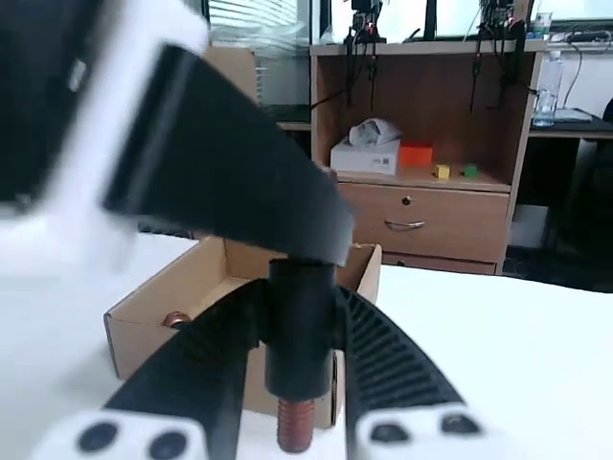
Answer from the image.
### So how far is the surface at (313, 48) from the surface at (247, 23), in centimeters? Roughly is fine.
Roughly 73 centimeters.

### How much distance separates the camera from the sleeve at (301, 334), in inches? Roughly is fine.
Roughly 5 inches.

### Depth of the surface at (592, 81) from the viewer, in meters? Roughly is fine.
Roughly 1.63 meters.

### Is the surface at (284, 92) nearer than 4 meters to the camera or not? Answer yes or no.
Yes.

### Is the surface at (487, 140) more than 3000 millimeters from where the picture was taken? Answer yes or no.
No.

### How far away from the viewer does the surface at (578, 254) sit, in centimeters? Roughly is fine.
Roughly 175 centimeters.

